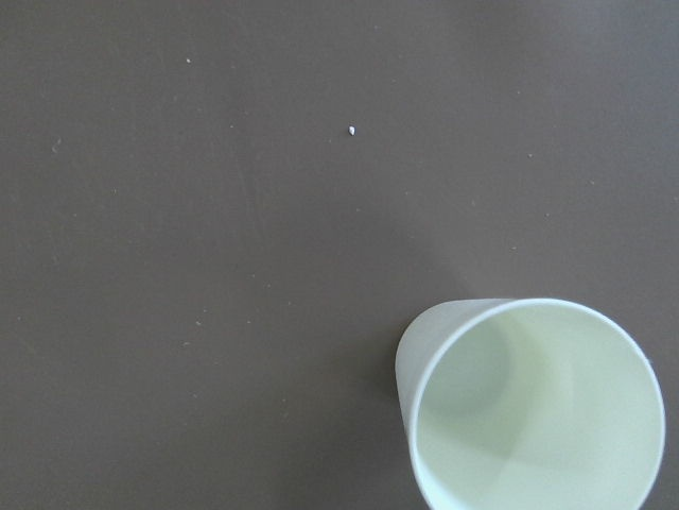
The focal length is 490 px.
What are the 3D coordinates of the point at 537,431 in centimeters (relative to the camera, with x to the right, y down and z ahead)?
(8.0, 7.0, 19.9)

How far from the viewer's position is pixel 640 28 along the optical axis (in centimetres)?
22.5

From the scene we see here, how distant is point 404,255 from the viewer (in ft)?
0.724

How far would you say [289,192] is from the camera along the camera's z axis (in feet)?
0.712

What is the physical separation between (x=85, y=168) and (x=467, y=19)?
17.9 centimetres

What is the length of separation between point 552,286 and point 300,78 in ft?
0.481

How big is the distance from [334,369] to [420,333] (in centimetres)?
4.6

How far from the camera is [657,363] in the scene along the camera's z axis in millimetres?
230

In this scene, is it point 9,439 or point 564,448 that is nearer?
point 564,448

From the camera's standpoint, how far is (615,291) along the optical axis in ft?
0.745

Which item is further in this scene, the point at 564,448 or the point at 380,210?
the point at 380,210

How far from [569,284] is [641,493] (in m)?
0.101

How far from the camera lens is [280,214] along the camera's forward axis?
217mm

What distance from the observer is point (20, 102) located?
0.209 metres

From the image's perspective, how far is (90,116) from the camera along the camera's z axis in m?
0.211

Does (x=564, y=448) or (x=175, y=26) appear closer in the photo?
(x=564, y=448)

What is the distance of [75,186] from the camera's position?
0.211 m

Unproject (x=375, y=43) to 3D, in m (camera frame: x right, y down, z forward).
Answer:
(0.015, -0.095, 0.217)

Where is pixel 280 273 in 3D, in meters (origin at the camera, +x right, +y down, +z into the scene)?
(-0.026, 0.007, 0.218)

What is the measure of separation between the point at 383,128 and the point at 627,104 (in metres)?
0.113

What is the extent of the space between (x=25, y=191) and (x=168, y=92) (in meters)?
0.074
